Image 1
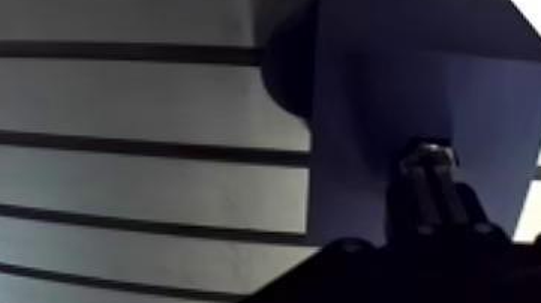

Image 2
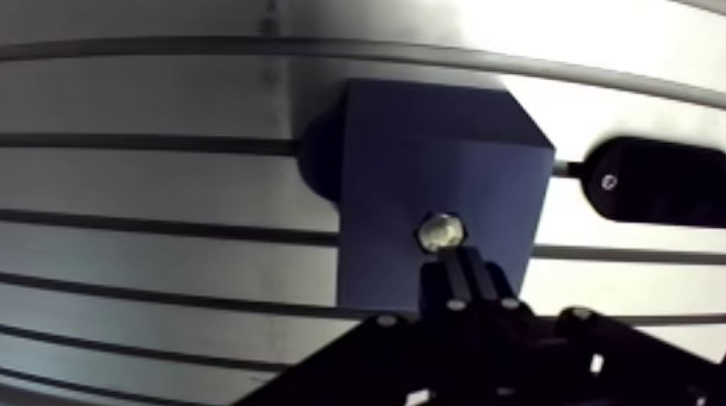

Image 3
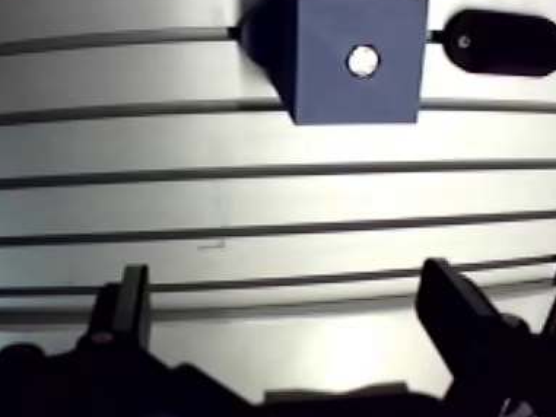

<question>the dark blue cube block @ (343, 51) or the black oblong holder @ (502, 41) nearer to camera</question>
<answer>dark blue cube block</answer>
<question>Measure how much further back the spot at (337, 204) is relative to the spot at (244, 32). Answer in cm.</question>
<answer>8.7</answer>
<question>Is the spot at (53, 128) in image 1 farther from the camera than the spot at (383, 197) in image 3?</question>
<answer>No</answer>
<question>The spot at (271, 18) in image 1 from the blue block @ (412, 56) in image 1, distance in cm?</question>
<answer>8.6</answer>
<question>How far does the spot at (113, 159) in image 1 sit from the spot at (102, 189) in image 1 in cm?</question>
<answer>2.1</answer>
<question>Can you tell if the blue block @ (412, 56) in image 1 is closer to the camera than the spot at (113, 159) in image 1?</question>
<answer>Yes</answer>
